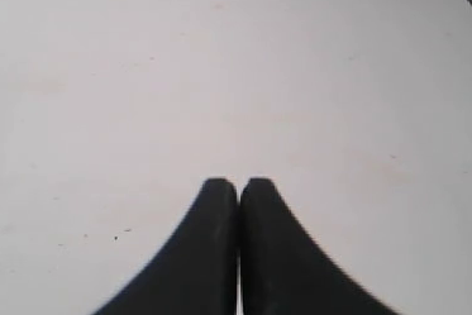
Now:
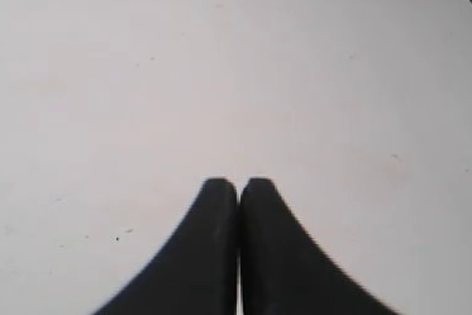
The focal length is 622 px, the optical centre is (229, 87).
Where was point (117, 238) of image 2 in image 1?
[115, 237]
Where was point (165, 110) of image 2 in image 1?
[164, 110]
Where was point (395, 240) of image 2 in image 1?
[394, 242]
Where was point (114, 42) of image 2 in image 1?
[114, 41]
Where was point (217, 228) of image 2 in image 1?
on the gripper
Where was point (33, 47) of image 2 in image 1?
[33, 46]
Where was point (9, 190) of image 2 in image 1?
[8, 189]
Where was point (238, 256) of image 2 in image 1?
on the gripper
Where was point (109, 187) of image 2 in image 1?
[108, 187]
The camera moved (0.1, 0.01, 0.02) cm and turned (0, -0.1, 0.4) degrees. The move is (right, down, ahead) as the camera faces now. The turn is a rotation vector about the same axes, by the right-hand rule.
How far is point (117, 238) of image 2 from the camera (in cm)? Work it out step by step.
Match in image 1: (115, 237)
Lens distortion: small
Corrected for the turn = (115, 237) rotated by (0, 0.1, -0.4) degrees = (117, 238)
Disparity in x = 117 − 117 = 0 px, too small to triangulate
Estimated depth ≈ 35.7 cm
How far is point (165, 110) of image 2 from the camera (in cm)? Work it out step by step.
Match in image 1: (164, 110)
Lens distortion: small
Corrected for the turn = (164, 110) rotated by (0, 0.1, -0.4) degrees = (165, 110)
Disparity in x = 165 − 165 = 0 px, too small to triangulate
Estimated depth ≈ 45.6 cm
